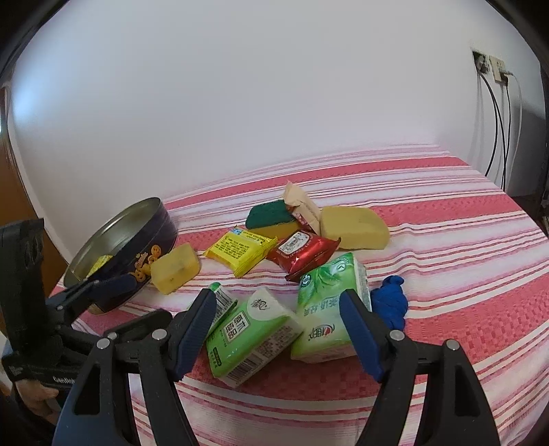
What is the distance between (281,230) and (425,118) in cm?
48.6

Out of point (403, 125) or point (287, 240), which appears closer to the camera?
point (287, 240)

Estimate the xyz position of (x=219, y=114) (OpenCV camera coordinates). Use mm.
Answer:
(-132, -278, 439)

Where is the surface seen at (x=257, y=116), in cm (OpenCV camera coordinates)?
(-4.1, -26.5, 43.6)

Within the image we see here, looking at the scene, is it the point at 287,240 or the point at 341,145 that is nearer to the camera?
the point at 287,240

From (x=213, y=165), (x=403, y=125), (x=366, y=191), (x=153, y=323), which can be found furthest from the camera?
(x=213, y=165)

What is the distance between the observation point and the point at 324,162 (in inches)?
17.18

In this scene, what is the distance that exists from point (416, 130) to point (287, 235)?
45.8 centimetres

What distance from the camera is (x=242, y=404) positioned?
0.12 metres

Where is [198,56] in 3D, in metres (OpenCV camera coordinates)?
(-0.178, -0.408, 0.342)

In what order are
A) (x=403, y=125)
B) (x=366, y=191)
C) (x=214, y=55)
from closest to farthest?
1. (x=366, y=191)
2. (x=214, y=55)
3. (x=403, y=125)

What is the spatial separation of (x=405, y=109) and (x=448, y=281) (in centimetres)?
43.7

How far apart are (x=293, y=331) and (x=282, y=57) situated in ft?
1.61

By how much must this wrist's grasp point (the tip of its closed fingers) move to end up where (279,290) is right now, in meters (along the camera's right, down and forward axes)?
(0.003, 0.021, 0.068)

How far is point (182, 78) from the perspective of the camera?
37.7 cm

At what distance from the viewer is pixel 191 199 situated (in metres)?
0.47

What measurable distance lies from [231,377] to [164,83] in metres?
0.60

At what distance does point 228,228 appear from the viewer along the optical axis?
0.32 m

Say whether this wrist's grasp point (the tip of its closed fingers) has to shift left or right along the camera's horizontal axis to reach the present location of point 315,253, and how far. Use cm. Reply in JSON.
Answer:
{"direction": "right", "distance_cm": 3.4}

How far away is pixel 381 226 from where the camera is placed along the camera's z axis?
0.626 ft

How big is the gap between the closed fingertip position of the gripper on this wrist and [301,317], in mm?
29

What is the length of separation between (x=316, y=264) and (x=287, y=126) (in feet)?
1.26

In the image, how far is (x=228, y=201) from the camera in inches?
15.69

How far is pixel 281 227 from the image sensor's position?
0.781ft

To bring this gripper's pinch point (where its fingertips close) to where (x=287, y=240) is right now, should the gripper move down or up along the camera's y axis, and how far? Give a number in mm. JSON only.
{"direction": "up", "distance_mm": 27}

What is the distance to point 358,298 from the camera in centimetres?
9.9

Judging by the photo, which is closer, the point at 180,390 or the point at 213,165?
the point at 180,390
